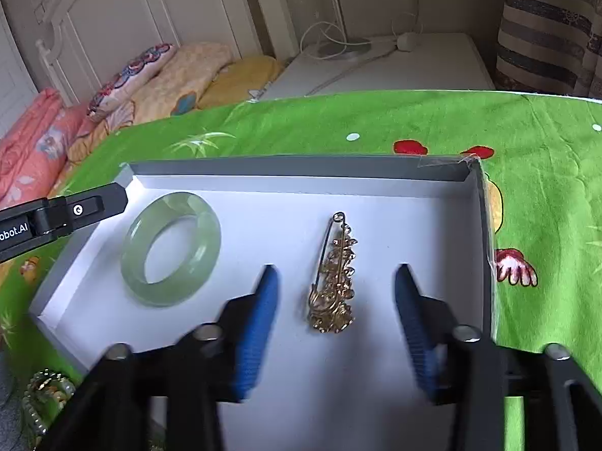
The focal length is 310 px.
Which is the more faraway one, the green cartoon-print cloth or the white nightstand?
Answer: the white nightstand
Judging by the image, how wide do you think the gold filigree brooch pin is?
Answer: 2.0 centimetres
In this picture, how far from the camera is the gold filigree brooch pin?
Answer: 15.6 centimetres
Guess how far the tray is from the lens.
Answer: 19.8 centimetres
